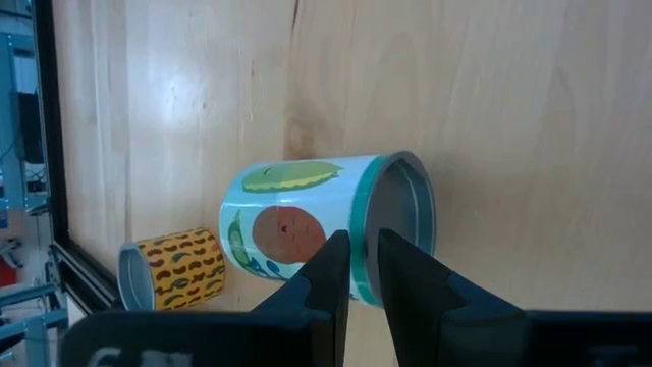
(1) If this photo were printed on clear film and viewed from the back, would the yellow-patterned can located at [174, 270] be on the left or right of the green-labelled can located at [306, 229]?
Solution: right
(2) Suppose a caption reads 'the green-labelled can located at [306, 229] appears on the right side of the yellow-patterned can located at [174, 270]'. Is the caption correct?
Solution: yes
(3) If the two objects were actually the same size, which would look smaller in the image, the green-labelled can located at [306, 229] or the yellow-patterned can located at [174, 270]?
Solution: the yellow-patterned can
